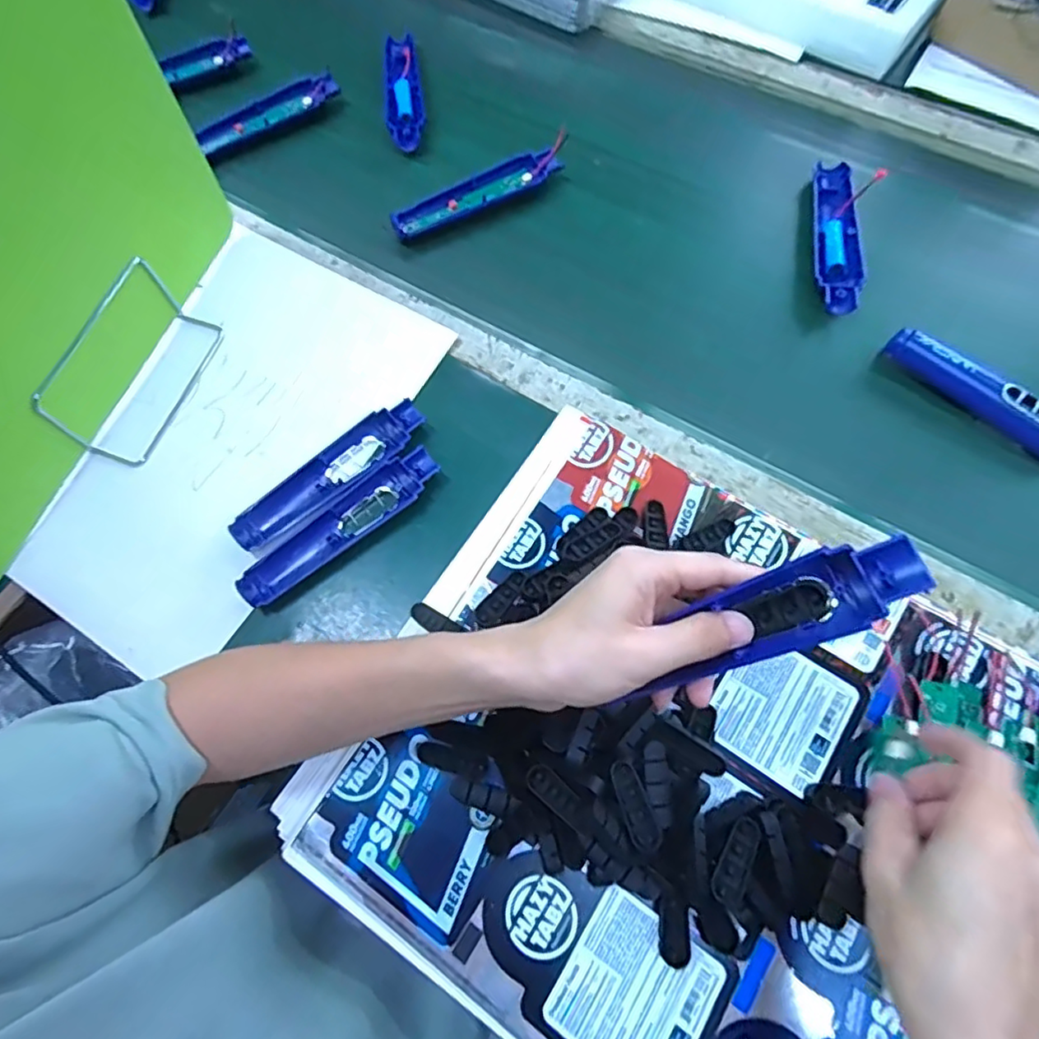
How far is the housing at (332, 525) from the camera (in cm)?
46.0
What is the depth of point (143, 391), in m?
0.461
